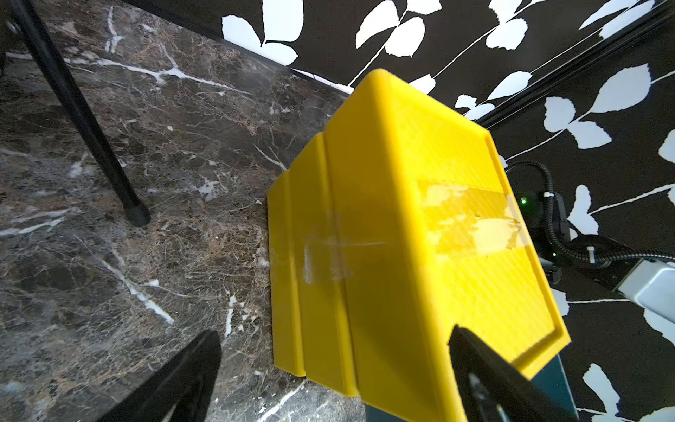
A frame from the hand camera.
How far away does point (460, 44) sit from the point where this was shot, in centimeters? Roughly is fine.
50 cm
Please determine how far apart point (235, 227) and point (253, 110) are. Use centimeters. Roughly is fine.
18 cm
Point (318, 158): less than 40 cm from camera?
yes
